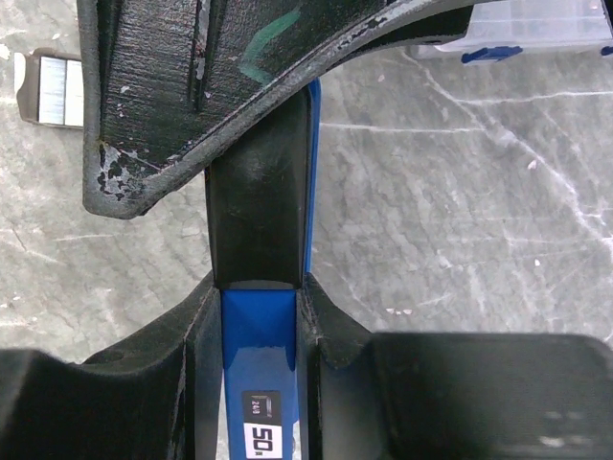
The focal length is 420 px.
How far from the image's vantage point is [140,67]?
0.09m

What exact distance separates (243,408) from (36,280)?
6.61 inches

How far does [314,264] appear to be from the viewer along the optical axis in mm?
280

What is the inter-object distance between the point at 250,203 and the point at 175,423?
57mm

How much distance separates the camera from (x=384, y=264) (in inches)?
11.68

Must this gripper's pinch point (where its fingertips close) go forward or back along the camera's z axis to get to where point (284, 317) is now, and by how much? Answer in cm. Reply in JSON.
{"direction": "back", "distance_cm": 2.7}

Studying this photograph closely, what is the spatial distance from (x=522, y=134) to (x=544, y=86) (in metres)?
0.04

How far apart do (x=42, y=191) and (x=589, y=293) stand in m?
0.41

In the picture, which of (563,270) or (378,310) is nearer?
(378,310)

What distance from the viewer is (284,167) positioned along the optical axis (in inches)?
4.12

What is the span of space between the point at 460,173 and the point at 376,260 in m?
0.09

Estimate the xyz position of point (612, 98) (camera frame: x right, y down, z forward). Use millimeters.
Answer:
(245, -106, 345)

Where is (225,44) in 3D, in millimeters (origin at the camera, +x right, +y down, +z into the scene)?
(-17, -40, 87)

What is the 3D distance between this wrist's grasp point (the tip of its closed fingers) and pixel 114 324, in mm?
145

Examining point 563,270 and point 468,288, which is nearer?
point 468,288

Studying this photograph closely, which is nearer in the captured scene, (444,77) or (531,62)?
(444,77)

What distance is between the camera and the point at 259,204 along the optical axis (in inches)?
4.23

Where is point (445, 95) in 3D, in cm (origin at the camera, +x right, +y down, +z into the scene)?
(9.8, -9.5, 29.9)

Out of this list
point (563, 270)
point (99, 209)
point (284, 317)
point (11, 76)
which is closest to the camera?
point (99, 209)

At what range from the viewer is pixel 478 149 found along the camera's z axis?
31.2cm

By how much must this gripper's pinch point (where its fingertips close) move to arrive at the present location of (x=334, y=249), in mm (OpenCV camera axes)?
(34, -5, 136)

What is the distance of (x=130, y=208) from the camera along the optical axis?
0.333 ft

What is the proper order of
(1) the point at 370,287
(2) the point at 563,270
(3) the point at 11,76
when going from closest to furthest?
(3) the point at 11,76, (1) the point at 370,287, (2) the point at 563,270

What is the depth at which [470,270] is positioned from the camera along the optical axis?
32.0cm

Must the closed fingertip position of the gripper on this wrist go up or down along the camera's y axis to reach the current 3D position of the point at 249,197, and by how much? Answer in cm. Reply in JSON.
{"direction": "up", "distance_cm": 2.6}

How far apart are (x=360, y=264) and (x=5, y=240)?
219 mm

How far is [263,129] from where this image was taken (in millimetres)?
101
